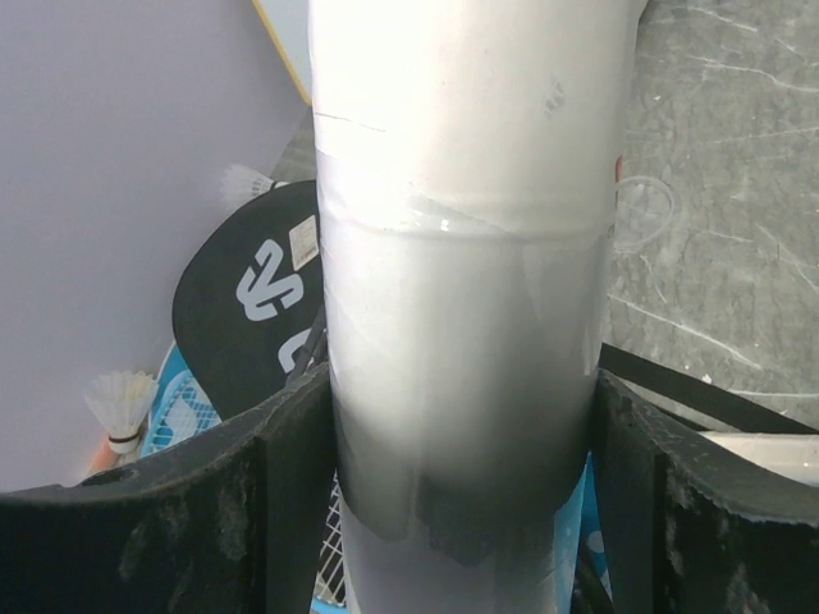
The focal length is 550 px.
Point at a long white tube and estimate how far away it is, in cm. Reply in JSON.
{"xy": [471, 90], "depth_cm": 8.7}
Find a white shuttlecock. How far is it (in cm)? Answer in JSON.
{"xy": [120, 390], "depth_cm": 58.3}
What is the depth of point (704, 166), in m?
0.426
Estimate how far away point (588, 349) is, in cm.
11.6
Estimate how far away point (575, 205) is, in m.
0.097
